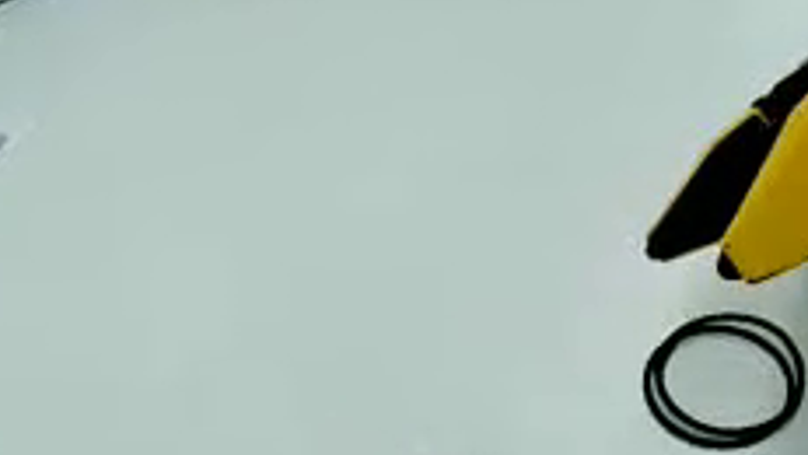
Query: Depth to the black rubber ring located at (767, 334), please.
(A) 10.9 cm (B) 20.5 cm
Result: (B)
